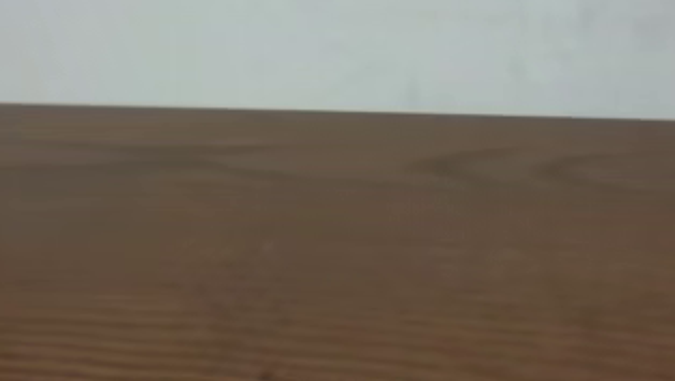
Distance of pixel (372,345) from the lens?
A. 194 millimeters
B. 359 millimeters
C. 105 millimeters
B.

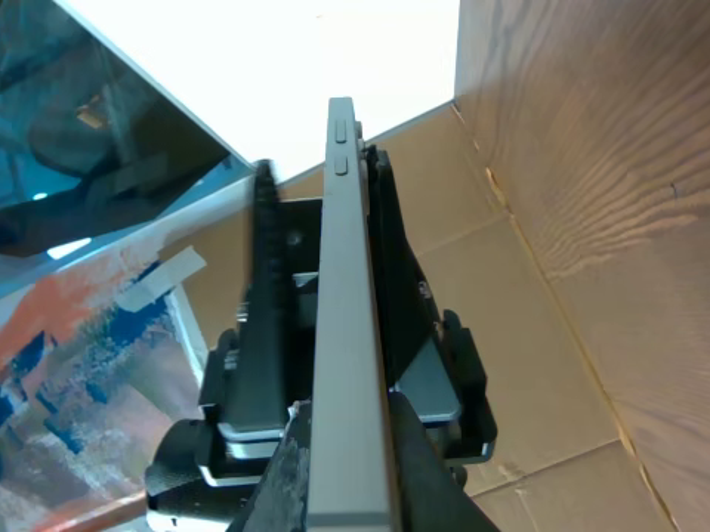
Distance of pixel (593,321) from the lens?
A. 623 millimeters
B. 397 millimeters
A.

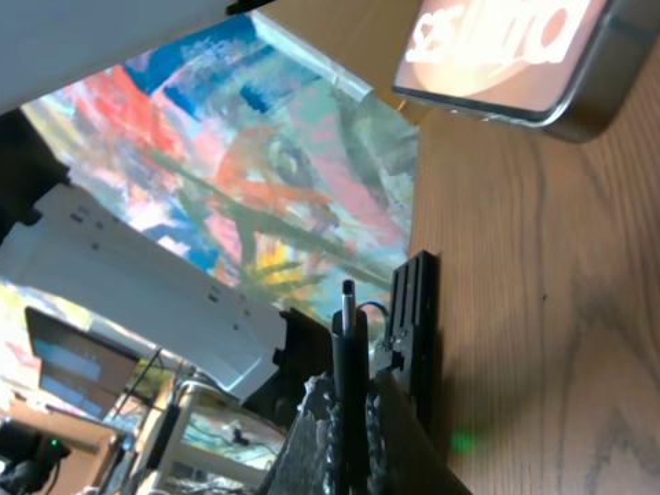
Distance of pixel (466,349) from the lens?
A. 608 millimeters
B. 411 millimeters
B.

